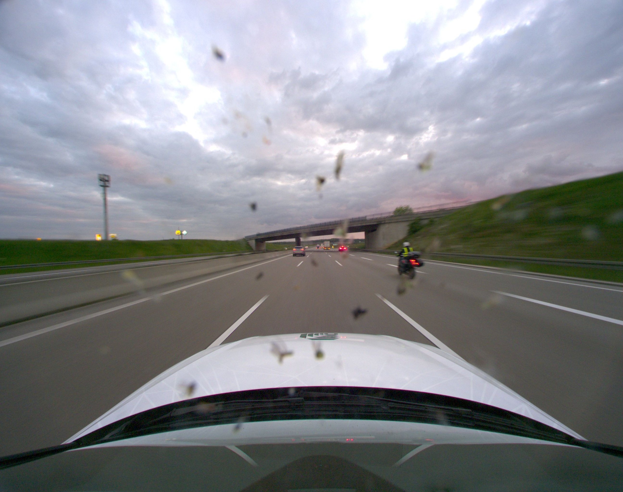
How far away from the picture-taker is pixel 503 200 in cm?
2793

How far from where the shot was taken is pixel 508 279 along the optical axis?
31.2 ft

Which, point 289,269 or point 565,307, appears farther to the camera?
point 289,269

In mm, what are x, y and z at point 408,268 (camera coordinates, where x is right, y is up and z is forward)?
(4264, -1104, 10784)

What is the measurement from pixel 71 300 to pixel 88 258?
3396cm

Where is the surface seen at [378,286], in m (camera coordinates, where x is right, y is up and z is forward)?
(2.22, -1.49, 8.32)

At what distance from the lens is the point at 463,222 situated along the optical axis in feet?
97.7

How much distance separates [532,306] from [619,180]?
20.6 m

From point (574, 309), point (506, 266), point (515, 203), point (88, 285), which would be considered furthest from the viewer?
point (515, 203)

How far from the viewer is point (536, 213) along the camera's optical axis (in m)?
19.6

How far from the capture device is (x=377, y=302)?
6029 millimetres

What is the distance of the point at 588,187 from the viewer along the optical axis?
59.0ft

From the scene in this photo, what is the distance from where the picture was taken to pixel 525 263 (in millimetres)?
13591

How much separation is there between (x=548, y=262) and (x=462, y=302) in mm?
9646

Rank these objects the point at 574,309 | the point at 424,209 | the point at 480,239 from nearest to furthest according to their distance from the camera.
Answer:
the point at 574,309 → the point at 480,239 → the point at 424,209

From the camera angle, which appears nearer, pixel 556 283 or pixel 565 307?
pixel 565 307

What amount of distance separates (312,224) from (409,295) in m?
65.2

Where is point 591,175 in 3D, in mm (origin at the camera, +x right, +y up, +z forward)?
(23458, 5777, 19833)

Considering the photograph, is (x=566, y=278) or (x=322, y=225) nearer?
(x=566, y=278)

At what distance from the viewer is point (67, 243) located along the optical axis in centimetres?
3109

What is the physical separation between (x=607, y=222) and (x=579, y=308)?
1402cm

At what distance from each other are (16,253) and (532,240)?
1878 inches

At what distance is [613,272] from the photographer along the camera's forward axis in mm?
9657
